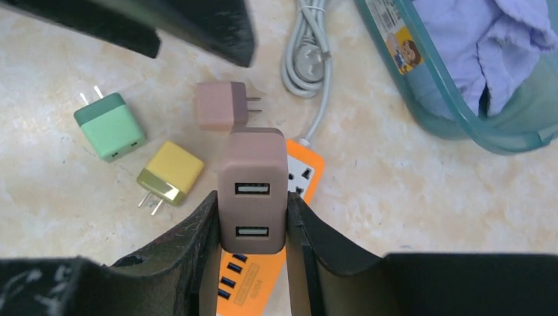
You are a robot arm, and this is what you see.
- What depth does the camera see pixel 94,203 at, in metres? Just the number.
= 0.271
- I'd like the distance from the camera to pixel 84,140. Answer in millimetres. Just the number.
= 278
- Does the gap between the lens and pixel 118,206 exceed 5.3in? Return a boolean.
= True
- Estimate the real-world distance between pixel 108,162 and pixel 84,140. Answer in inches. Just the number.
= 1.1
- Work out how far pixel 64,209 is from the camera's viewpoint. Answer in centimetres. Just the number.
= 26.4
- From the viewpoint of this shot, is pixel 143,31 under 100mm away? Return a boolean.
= False
